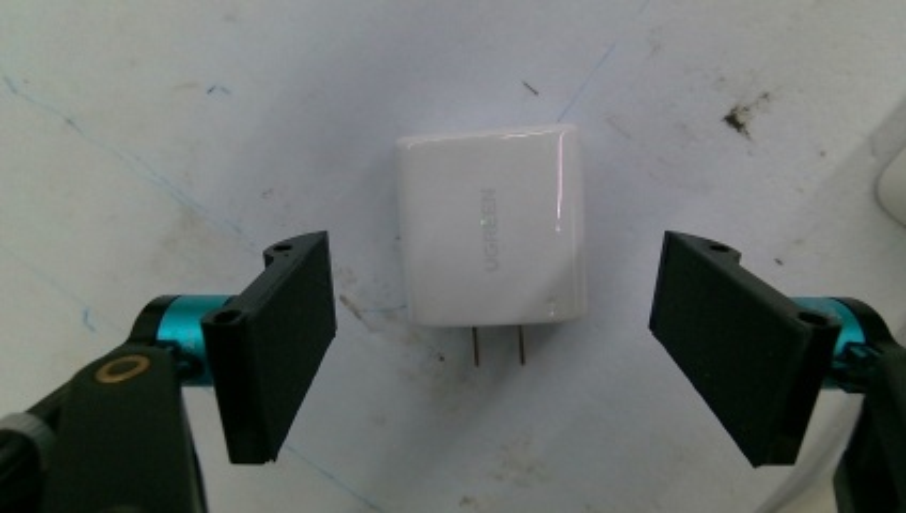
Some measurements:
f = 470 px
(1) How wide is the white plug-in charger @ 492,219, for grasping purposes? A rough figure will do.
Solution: I'd say 5 centimeters.
